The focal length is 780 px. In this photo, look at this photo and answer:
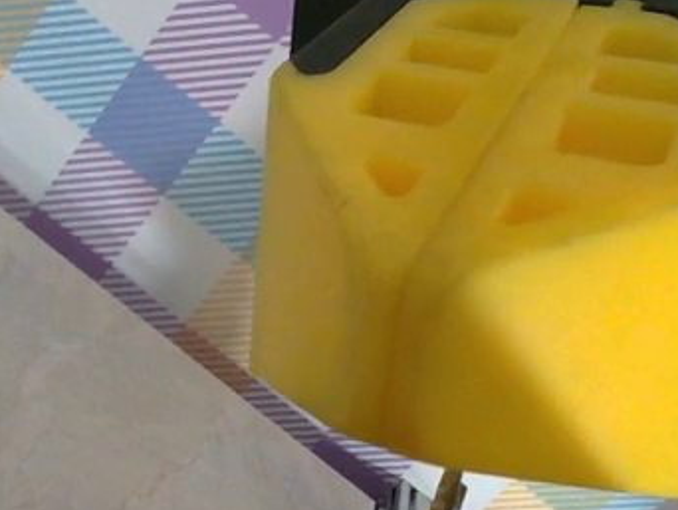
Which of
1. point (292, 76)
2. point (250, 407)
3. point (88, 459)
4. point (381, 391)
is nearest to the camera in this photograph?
point (381, 391)

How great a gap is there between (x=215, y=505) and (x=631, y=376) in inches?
20.83

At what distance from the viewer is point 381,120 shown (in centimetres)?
7.0

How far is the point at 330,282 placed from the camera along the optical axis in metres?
0.061

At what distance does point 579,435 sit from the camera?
5.8 centimetres

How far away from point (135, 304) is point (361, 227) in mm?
740

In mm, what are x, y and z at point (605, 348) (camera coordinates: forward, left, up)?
(56, -20, -7)

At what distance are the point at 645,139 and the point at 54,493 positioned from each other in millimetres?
465

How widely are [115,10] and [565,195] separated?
71.6cm

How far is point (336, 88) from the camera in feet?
0.246

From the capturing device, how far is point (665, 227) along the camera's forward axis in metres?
0.056

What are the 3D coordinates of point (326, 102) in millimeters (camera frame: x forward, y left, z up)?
(73, 1, 14)

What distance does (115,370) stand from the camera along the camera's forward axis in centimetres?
60.4

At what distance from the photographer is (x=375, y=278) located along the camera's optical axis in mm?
54

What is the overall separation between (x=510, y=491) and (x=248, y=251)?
352mm

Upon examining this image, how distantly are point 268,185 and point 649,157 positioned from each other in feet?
0.115

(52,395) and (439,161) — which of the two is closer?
(439,161)

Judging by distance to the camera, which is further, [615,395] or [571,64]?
[571,64]

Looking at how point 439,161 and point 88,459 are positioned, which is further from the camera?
point 88,459

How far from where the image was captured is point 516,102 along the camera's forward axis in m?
0.072

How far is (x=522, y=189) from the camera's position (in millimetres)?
59

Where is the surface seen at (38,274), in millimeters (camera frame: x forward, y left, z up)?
(639, 238, -17)

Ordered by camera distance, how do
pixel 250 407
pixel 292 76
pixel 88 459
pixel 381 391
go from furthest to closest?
1. pixel 250 407
2. pixel 88 459
3. pixel 292 76
4. pixel 381 391
